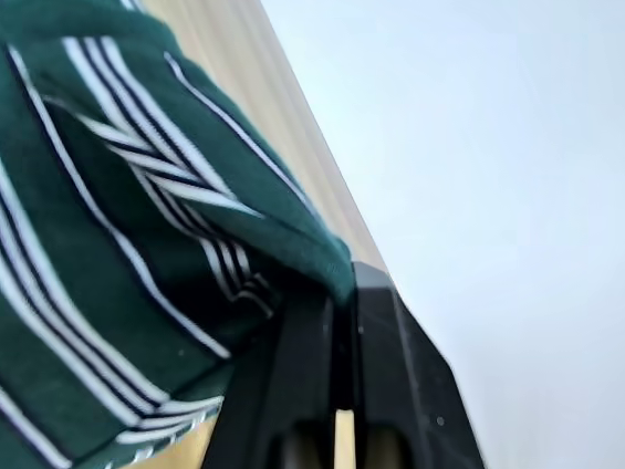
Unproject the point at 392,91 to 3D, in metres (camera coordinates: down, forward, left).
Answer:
(-0.268, 0.641, -0.149)

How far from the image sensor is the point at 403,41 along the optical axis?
0.633 m

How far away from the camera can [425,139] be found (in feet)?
2.049

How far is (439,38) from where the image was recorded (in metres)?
0.611

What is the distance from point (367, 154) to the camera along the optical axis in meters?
0.662

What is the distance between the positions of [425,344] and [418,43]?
0.690 metres

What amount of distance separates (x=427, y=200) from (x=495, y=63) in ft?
0.818

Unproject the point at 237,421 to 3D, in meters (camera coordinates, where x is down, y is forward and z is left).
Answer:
(0.032, 0.056, 0.013)

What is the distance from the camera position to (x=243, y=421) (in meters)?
0.056

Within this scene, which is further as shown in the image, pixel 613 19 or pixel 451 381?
pixel 613 19

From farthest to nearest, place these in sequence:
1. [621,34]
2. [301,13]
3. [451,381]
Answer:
1. [301,13]
2. [621,34]
3. [451,381]

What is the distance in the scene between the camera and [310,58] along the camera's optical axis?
69.5 centimetres

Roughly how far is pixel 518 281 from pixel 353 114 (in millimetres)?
428

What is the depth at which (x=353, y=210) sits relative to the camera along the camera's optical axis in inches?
26.46

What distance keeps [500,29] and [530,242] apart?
362mm

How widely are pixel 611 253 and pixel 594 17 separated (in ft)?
1.215

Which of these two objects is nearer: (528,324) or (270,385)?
(270,385)

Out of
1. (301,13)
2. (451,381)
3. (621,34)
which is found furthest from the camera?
(301,13)

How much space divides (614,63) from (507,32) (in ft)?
0.547

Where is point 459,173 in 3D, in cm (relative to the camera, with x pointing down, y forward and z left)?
(-10.9, 60.6, -26.3)

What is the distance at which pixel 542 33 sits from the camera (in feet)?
1.814

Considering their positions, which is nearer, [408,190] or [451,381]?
[451,381]

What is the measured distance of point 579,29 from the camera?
533 millimetres
